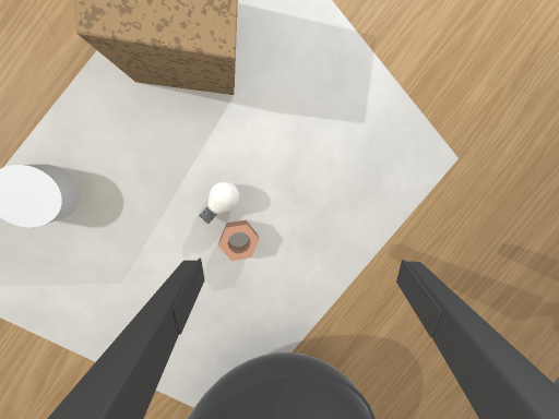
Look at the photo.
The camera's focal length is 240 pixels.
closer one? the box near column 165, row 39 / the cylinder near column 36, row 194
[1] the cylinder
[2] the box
2
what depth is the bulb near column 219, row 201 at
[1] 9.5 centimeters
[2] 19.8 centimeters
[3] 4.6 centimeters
2
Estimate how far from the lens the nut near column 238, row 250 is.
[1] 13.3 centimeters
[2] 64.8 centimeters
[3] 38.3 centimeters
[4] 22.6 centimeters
4
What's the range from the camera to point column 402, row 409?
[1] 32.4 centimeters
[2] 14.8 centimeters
1
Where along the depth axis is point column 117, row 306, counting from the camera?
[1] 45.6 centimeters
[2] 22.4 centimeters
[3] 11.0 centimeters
2
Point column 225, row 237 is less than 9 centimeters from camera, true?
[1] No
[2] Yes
1
